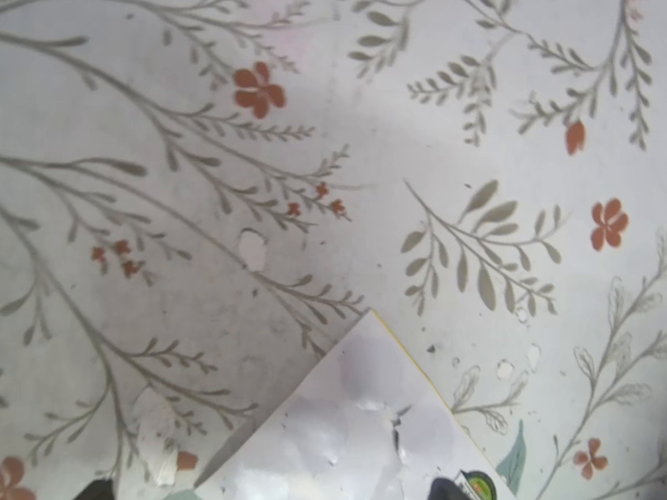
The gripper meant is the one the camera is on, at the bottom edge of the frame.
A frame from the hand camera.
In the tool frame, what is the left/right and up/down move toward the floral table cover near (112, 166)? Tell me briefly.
46mm to the left and 68mm up in the tool frame.

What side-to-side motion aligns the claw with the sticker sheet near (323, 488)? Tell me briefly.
Best guess: 14mm to the right.

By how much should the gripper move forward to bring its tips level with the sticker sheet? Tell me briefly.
About 17mm, forward only.

